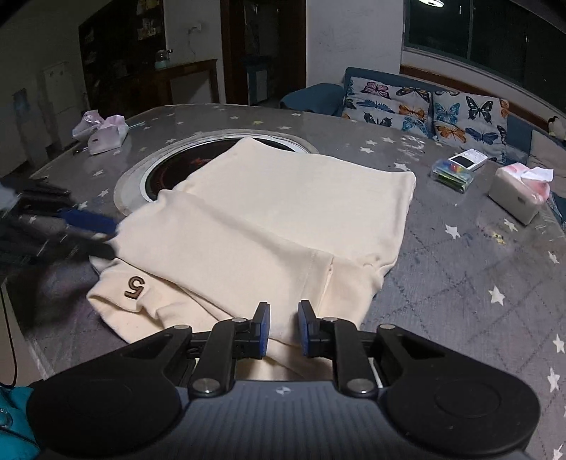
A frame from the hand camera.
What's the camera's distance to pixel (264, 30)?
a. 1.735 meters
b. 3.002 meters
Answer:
b.
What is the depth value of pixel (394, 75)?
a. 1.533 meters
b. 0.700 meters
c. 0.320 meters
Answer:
a.
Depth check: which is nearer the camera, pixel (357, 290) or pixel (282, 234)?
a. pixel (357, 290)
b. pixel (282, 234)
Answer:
a.
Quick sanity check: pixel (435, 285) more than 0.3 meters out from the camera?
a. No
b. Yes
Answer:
a.
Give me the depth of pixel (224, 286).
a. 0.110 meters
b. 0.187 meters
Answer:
b.
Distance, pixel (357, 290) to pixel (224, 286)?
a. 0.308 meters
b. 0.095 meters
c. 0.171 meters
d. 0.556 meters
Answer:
b.
